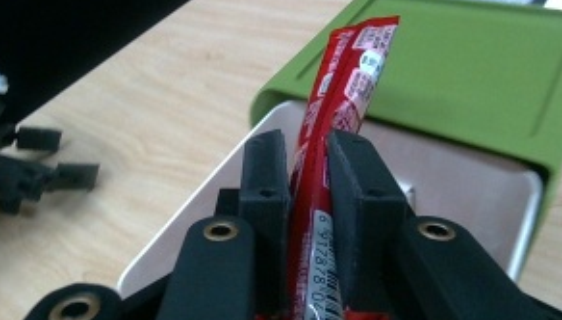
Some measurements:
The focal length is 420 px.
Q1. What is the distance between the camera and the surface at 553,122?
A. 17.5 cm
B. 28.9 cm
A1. A

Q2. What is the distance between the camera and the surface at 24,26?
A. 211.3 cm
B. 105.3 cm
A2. B

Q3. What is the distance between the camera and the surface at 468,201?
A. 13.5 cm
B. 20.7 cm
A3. B

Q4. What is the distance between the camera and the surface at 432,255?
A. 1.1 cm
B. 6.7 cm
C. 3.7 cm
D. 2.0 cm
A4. B

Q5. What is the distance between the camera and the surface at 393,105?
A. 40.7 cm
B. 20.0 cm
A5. B

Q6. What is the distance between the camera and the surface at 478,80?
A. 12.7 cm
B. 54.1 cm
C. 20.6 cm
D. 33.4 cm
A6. C

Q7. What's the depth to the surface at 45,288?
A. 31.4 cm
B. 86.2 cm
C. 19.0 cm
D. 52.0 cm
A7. A

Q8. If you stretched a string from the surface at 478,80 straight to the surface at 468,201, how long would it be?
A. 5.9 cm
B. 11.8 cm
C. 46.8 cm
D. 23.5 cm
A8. A

